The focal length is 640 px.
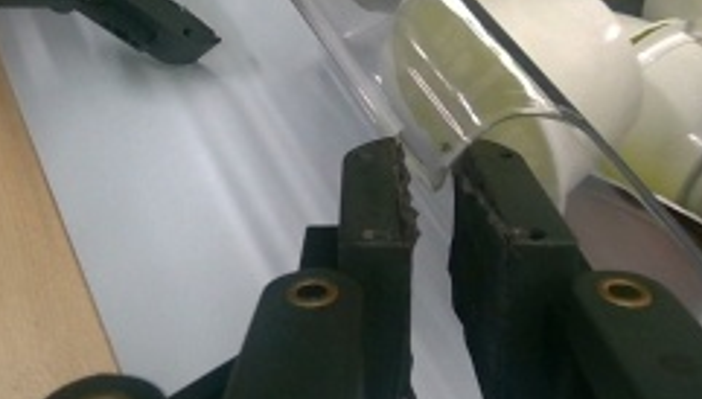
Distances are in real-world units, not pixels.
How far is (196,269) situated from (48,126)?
8.1 cm

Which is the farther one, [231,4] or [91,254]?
[231,4]

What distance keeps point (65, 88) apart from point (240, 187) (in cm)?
8.1

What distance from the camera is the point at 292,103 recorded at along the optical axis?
0.711 feet

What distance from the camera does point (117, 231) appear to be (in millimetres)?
202

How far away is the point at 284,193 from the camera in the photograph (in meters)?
0.202

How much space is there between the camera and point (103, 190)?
20.9 centimetres

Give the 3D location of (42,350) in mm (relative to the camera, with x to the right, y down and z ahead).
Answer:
(-97, 47, 205)

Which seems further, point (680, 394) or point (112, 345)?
point (112, 345)

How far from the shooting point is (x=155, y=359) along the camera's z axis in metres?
0.183

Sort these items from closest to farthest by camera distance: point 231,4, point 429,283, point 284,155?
point 429,283 < point 284,155 < point 231,4

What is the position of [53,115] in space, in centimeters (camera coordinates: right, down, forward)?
(-10.5, -3.0, 22.4)

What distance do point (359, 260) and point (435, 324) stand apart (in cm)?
10.8

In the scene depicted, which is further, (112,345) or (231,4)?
(231,4)

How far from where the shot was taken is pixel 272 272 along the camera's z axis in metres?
0.191

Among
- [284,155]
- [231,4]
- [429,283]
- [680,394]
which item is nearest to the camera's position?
[680,394]

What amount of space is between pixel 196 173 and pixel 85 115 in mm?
50

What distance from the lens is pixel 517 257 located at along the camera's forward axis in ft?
0.238

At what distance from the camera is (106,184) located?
8.24 inches

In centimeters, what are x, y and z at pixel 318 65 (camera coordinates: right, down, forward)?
(-1.1, -4.8, 22.2)

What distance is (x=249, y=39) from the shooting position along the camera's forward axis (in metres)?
0.231

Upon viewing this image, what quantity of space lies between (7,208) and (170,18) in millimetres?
95

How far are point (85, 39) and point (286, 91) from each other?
0.084m
